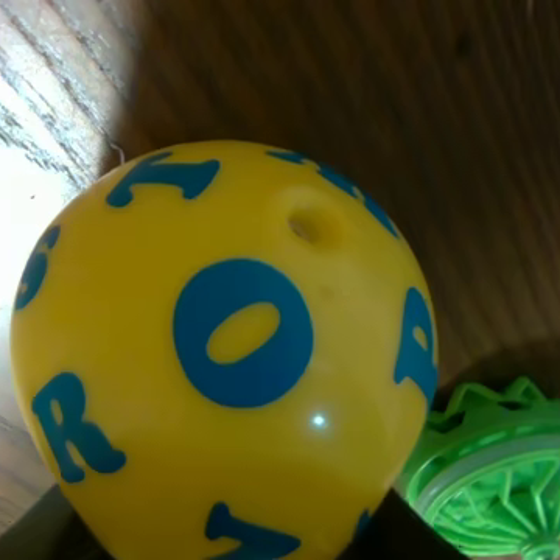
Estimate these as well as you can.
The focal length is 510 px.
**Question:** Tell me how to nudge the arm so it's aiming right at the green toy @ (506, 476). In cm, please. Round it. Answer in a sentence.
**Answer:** To aim the arm at the green toy @ (506, 476), jog it 7 cm to the right and 2 cm down.

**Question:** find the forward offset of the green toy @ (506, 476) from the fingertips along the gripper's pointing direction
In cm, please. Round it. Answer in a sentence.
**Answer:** The approach depth from the fingertips to the green toy @ (506, 476) is about 2 cm.

